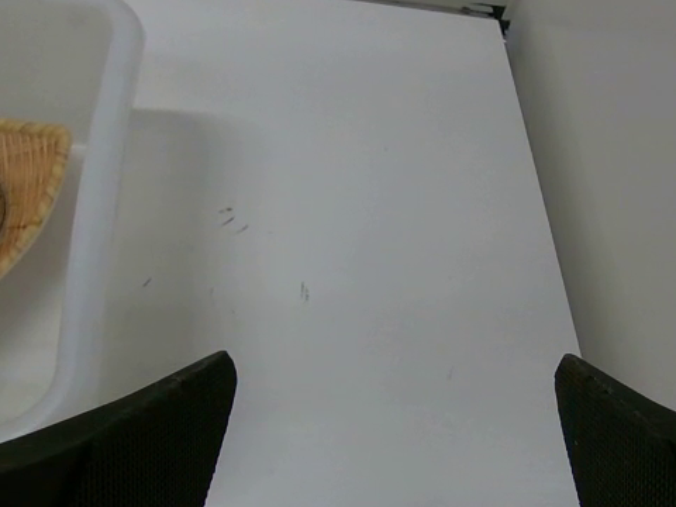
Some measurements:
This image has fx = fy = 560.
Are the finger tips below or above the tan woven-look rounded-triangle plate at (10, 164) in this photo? below
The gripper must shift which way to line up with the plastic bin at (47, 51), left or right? left
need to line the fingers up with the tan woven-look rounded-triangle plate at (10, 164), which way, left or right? left
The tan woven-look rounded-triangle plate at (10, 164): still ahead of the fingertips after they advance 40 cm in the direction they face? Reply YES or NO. NO
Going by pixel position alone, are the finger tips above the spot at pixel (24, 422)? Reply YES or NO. YES
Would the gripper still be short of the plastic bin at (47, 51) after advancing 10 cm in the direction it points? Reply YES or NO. YES
